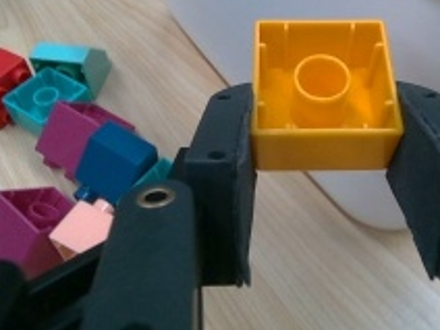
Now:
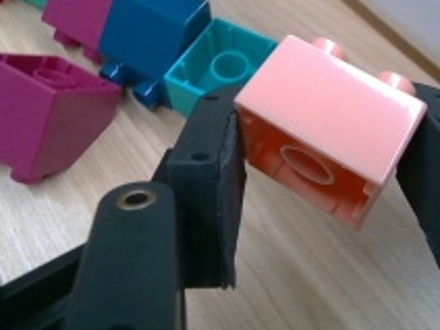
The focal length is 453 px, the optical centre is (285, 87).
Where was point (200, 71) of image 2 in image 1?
hidden
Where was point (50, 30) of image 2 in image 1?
[41, 156]
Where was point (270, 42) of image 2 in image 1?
hidden
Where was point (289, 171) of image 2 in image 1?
hidden
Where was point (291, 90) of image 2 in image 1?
hidden
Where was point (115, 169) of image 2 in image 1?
hidden
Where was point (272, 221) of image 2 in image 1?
hidden
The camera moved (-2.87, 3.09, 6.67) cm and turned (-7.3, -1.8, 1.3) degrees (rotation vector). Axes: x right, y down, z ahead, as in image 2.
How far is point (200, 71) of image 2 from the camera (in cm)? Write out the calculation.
In image 1: hidden, so can't triangulate
Depth ≈ 16.0 cm
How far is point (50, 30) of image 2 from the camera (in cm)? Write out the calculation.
In image 1: (41, 156)
Lens distortion: small
Without the rotation = (41, 156) rotated by (7.3, 1.8, -1.3) degrees = (63, 102)
Shift in y = 102 − 30 = 72 px
Pixels from centre = 102 − 87 = 15 px
Depth = (focal length × move down − pixels from centre × move ahead) / shift = (453 × 3.09 − 15 × 6.67) / 72 = (1399.77 − 100.05) / 72 = 1299.72 / 72 = 18.1 cm
